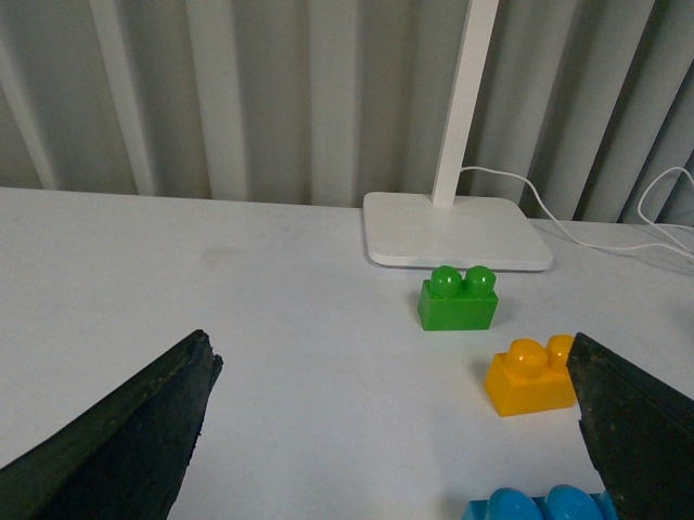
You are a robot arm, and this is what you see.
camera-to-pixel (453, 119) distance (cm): 52
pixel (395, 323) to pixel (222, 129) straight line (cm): 38
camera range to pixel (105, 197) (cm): 60
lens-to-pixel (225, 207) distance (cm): 60
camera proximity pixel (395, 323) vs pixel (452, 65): pixel (395, 323)
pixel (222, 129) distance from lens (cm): 60
